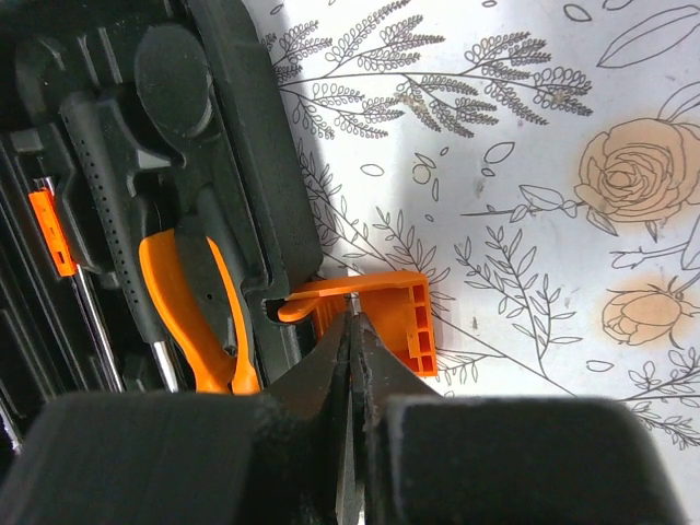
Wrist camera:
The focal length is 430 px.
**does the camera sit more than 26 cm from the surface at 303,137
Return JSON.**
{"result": false}

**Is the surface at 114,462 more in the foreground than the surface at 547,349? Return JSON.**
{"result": true}

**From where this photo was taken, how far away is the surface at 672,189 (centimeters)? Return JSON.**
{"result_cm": 10}

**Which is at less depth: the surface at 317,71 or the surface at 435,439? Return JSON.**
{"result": "surface at 435,439"}

